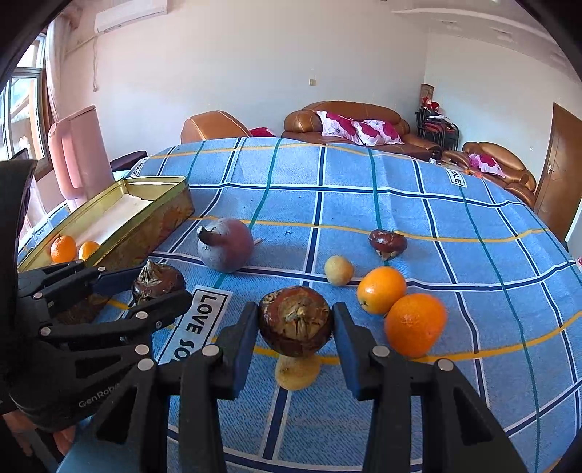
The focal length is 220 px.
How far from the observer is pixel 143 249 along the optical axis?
211 millimetres

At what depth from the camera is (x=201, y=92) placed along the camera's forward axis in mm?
1734

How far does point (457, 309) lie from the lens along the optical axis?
158 mm

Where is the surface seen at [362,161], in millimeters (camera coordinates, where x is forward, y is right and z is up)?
(307, 104, 134)

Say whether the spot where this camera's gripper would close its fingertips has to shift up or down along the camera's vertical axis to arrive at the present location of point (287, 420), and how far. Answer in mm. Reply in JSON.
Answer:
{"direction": "down", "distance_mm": 64}

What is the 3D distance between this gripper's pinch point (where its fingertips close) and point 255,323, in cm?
3.1

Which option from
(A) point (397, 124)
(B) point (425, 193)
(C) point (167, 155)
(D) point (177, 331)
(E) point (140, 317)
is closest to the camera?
(E) point (140, 317)

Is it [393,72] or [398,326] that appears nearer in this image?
[398,326]

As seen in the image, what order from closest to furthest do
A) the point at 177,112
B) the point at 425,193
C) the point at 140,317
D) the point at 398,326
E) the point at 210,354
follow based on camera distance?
the point at 210,354 < the point at 140,317 < the point at 398,326 < the point at 425,193 < the point at 177,112

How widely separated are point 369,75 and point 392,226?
11.037 feet

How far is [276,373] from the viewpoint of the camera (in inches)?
4.59

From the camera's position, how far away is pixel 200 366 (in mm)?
64

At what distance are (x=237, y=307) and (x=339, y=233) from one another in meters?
0.14

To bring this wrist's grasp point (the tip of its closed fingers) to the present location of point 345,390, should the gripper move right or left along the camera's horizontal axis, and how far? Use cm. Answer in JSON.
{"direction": "right", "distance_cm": 3.2}

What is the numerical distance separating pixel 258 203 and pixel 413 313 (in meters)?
0.23

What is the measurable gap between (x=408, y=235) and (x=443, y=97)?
4.32 m

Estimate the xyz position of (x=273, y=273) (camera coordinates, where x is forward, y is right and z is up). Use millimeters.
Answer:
(200, -18, -21)

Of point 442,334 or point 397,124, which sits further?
point 397,124

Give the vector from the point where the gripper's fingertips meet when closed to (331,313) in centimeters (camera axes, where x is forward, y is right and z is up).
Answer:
(-1.7, 1.8, 0.4)

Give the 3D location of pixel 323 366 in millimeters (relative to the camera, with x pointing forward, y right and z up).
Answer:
(133, 20, -77)

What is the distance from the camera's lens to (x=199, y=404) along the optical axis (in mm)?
48

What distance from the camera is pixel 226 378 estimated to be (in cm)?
6.4

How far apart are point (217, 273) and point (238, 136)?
114.0cm

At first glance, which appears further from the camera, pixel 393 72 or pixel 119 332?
pixel 393 72

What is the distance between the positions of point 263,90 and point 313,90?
2.083ft

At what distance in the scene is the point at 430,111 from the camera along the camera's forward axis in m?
2.57

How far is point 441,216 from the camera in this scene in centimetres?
25.2
